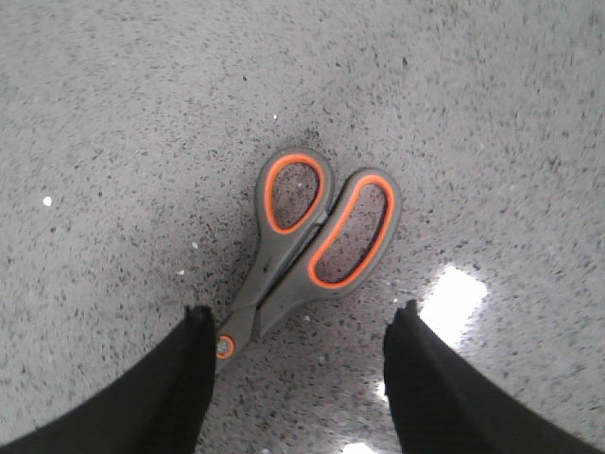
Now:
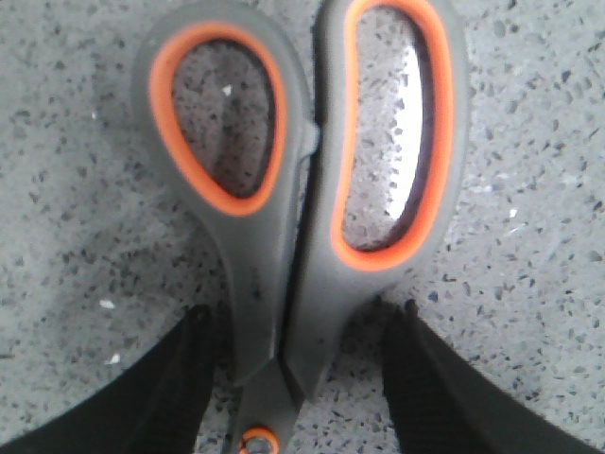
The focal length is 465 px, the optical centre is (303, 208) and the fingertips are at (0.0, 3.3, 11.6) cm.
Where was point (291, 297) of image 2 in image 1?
[279, 281]
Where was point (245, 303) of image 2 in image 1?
[258, 270]
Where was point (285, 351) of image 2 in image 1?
[262, 305]
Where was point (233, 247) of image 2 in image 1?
[267, 244]
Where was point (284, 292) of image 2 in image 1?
[277, 277]
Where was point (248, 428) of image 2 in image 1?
[223, 334]
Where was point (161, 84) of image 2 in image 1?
[276, 168]
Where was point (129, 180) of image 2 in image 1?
[238, 198]
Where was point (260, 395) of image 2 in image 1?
[238, 320]
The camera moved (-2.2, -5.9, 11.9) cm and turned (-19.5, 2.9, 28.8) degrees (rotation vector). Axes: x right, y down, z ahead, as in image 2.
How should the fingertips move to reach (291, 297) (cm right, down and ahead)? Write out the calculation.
Same point in image 1: (279, 281)
Lens distortion: small
With the camera's turn undone = (279, 281) rotated by (19.5, -2.9, -28.8) degrees = (255, 136)
Shift in y = 136 - 297 = -161 px
Pixels from centre = 136 - 208 = -72 px
Depth = (focal length · move down - pixels from centre · move ahead) / shift = (465 · (-5.9) - (-72) · 11.9) / (-161) = (-2743.5 - (-856.8)) / (-161) = -1886.7 / (-161) = 11.7 cm
Right of the camera = (x - centre x) · depth / focal length = (291 - 303) · 11.7 / 465 = -0.3 cm
Down from the camera = (y - centre y) · depth / focal length = (297 - 208) · 11.7 / 465 = 2.2 cm
Offset = (right, down, depth) - fingertips = (-0.3, 2.2, 11.7) - (0.0, 3.3, 11.6) = (-0.3, -1.1, 0.1) cm
If I closed now, would that point be between the fingertips? yes
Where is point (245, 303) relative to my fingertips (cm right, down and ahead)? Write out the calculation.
Same point in image 1: (258, 270)
Lens distortion: small
With the camera's turn undone = (258, 270) rotated by (19.5, -2.9, -28.8) degrees = (231, 137)
Shift in y = 137 - 303 = -166 px
Pixels from centre = 137 - 208 = -71 px
Depth = (focal length · move down - pixels from centre · move ahead) / shift = (465 · (-5.9) - (-71) · 11.9) / (-166) = (-2743.5 - (-844.9)) / (-166) = -1898.6 / (-166) = 11.4 cm
Right of the camera = (x - centre x) · depth / focal length = (245 - 303) · 11.4 / 465 = -1.4 cm
Down from the camera = (y - centre y) · depth / focal length = (303 - 208) · 11.4 / 465 = 2.3 cm
Offset = (right, down, depth) - fingertips = (-1.4, 2.3, 11.4) - (0.0, 3.3, 11.6) = (-1.4, -1.0, -0.2) cm
If I closed now, would that point be between the fingertips? yes
